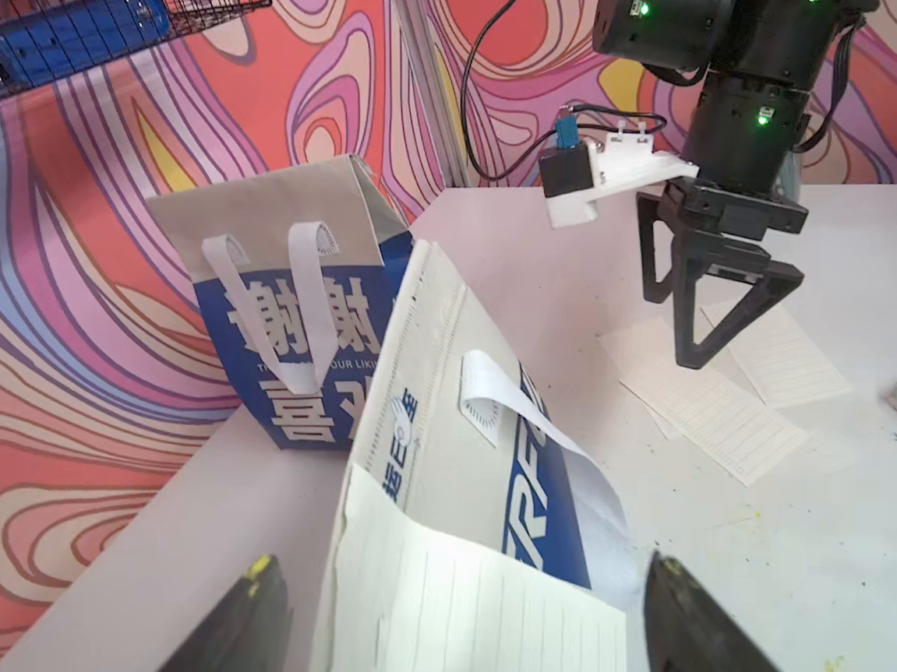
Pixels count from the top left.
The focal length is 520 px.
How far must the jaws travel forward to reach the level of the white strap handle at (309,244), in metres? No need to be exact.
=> Approx. 0.29 m
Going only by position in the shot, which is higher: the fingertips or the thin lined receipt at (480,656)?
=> The fingertips
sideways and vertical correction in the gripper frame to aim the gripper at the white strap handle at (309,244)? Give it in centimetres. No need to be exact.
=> 11 cm to the left, then 6 cm down
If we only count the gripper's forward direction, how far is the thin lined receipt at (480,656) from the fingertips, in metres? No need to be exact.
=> Approx. 0.03 m
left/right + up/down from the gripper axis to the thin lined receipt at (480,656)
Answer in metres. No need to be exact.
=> 0.01 m to the right, then 0.08 m down
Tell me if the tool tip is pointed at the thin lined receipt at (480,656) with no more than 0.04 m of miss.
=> No
